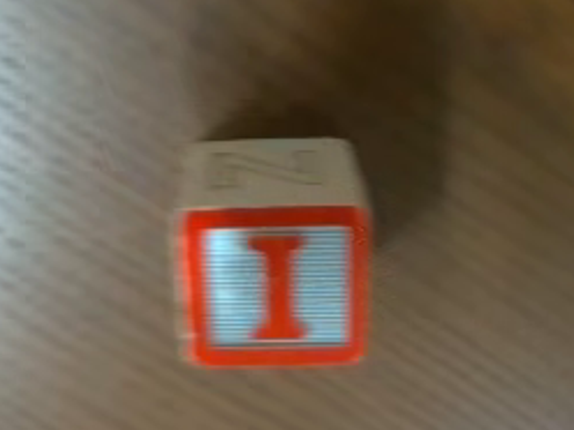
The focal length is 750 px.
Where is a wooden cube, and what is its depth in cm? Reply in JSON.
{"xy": [271, 211], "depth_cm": 11.7}
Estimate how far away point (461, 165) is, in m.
0.14
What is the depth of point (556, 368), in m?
0.16
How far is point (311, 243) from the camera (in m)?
0.12
